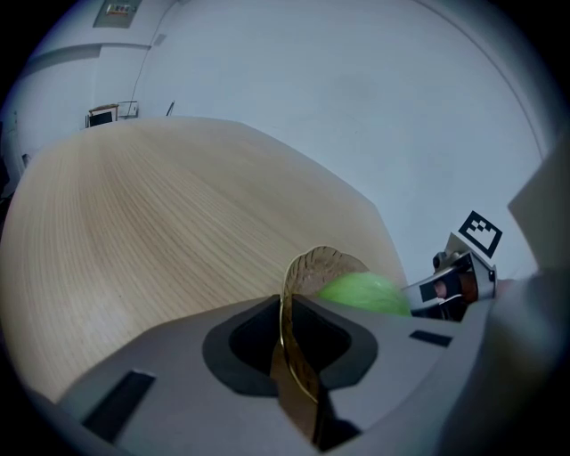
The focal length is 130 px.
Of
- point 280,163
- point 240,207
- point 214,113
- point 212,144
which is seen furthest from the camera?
point 214,113

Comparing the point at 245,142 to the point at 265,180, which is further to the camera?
the point at 245,142

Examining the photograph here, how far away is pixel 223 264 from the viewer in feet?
0.378

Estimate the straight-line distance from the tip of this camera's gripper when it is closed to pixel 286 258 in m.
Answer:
0.048

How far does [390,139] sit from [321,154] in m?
0.385

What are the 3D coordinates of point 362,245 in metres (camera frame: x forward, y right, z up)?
(0.270, 0.170, -0.038)

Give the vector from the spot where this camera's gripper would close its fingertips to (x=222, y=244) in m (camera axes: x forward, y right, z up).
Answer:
(0.019, -0.072, 0.037)

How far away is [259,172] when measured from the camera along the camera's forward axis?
29.0 cm

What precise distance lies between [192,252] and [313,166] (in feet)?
2.068

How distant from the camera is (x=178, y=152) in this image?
20.7 centimetres

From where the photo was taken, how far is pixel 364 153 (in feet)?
1.975

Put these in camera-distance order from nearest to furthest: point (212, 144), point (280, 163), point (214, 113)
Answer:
point (212, 144) < point (280, 163) < point (214, 113)

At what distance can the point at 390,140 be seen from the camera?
0.512 meters

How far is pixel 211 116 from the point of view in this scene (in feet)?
2.585

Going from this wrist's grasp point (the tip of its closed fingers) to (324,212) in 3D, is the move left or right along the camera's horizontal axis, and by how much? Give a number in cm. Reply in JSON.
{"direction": "right", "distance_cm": 7.9}

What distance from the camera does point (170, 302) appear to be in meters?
0.074

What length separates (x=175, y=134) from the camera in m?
0.261

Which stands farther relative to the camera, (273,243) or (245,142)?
(245,142)

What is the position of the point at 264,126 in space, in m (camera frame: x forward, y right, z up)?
(0.717, -0.128, 0.639)

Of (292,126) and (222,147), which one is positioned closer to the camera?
(222,147)

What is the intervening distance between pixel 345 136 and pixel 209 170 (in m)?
0.707

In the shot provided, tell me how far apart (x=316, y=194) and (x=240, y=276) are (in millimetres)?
294

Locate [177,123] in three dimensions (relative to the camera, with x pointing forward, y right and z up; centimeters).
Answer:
(32.9, -38.6, 37.6)

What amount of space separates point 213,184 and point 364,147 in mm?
754

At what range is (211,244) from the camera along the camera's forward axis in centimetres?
12.3

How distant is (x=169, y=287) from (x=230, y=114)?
1.119 metres
